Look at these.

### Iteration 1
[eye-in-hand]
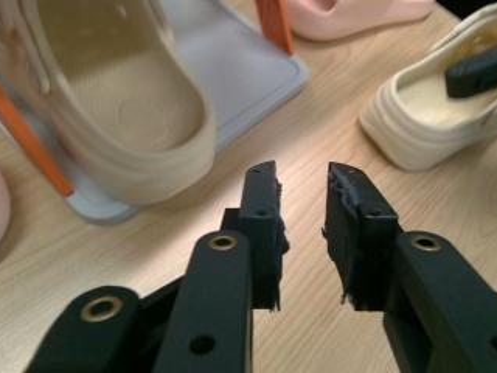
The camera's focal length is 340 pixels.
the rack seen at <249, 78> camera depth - 31.0 centimetres

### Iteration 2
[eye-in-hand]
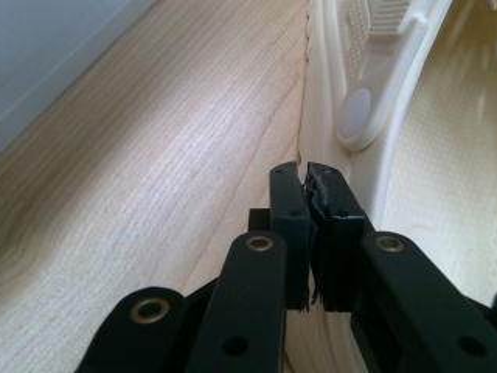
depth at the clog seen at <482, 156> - 17.8 centimetres

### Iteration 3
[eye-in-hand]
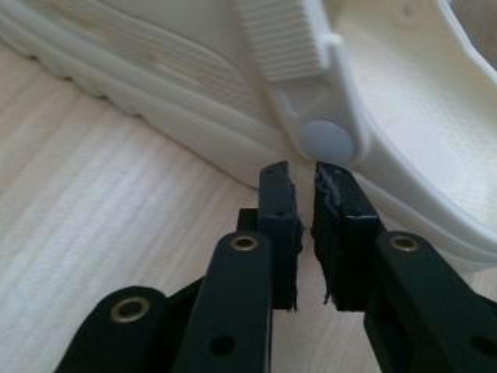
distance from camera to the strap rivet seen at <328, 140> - 8.9 centimetres
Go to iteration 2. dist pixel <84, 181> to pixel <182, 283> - 5.6 centimetres

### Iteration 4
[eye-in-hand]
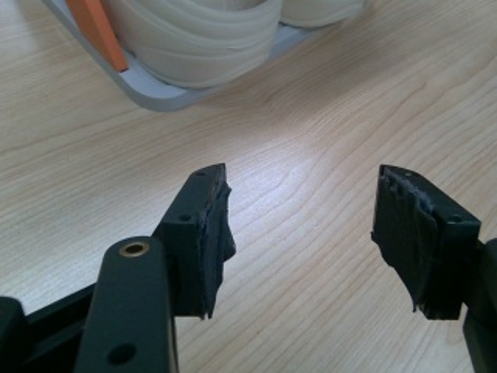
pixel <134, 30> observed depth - 18.2 centimetres
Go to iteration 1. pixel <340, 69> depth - 35.8 centimetres
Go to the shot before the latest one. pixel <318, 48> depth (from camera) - 7.3 centimetres
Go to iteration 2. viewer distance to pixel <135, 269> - 12.9 centimetres
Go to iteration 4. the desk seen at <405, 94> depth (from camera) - 25.7 centimetres
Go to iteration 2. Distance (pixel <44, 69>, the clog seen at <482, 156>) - 21.5 centimetres
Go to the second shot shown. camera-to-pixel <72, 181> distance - 13.5 centimetres
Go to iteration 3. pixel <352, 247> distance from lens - 7.7 centimetres
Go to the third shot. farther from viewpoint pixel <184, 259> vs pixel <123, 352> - pixel <184, 259>
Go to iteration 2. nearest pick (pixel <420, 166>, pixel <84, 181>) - pixel <84, 181>
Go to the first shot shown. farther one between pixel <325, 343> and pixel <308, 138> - pixel <308, 138>
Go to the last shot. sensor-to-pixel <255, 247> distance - 18.0 centimetres
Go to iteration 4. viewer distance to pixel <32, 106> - 18.9 centimetres
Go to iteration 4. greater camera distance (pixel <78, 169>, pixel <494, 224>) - pixel <494, 224>
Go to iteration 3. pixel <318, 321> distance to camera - 13.3 centimetres
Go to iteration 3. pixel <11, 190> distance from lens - 12.4 centimetres
